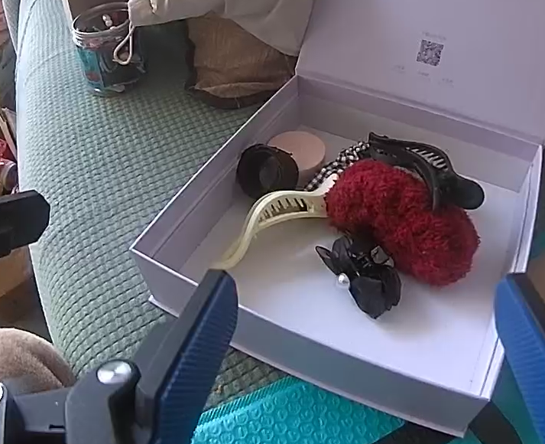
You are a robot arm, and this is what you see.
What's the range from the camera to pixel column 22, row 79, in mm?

Approximately 582 mm.

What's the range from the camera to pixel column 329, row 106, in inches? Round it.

Roughly 16 in from the viewpoint.

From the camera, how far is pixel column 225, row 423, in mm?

Close to 269 mm.

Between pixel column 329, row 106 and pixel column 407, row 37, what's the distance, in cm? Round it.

My estimate is 10 cm.

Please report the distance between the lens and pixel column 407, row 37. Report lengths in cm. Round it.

That's 35 cm.

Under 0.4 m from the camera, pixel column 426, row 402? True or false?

true

